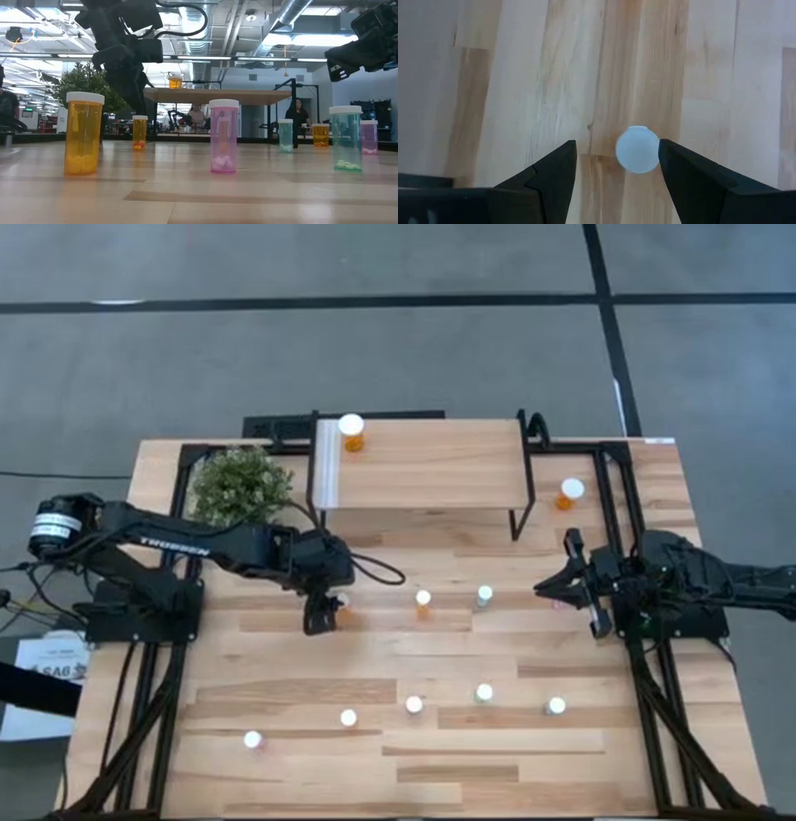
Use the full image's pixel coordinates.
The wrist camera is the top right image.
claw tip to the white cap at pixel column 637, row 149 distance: 1.3 centimetres
